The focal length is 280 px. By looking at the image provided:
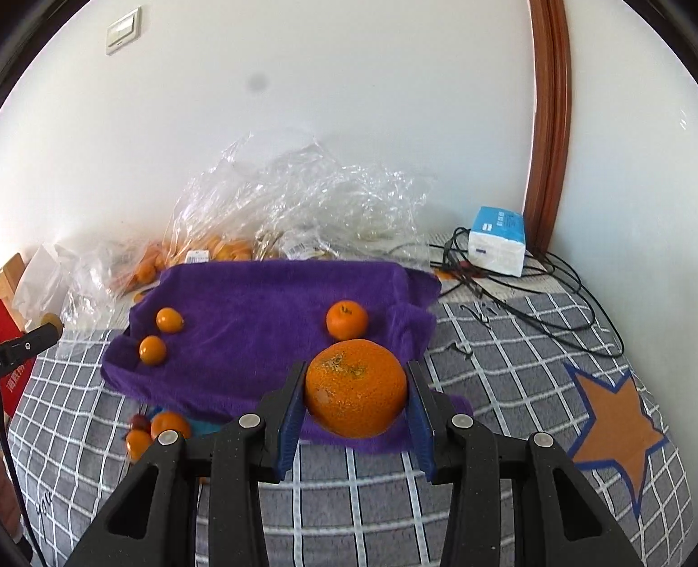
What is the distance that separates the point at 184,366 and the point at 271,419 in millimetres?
239

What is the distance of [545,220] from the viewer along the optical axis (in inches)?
17.94

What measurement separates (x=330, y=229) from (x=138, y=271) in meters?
0.34

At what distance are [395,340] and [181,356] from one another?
0.23 metres

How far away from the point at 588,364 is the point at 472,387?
6.40 inches

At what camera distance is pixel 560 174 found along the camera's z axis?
0.39 m

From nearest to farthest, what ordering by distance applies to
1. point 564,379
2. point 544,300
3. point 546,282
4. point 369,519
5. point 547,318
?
point 369,519, point 564,379, point 547,318, point 544,300, point 546,282

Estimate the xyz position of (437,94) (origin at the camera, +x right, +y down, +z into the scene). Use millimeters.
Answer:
(146, -323, 374)

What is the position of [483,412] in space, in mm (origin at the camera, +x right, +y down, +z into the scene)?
(112, 107, 194)

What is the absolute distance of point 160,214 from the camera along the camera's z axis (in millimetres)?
446

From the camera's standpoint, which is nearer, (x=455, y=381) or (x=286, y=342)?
(x=455, y=381)

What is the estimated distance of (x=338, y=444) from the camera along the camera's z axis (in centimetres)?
19.0

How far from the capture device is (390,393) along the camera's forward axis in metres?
0.09

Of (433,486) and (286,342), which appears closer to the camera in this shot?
(433,486)

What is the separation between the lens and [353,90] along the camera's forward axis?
0.37 metres

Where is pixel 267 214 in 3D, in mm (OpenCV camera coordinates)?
(-131, -113, 427)

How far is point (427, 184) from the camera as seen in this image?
39.3 centimetres

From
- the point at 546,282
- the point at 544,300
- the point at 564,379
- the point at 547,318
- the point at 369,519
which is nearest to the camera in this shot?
the point at 369,519

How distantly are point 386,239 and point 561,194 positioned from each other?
37.5 cm

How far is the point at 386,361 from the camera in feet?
0.33

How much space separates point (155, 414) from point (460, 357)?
31.2 centimetres

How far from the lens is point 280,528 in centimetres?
13.4

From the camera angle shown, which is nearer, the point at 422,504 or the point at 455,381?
the point at 422,504
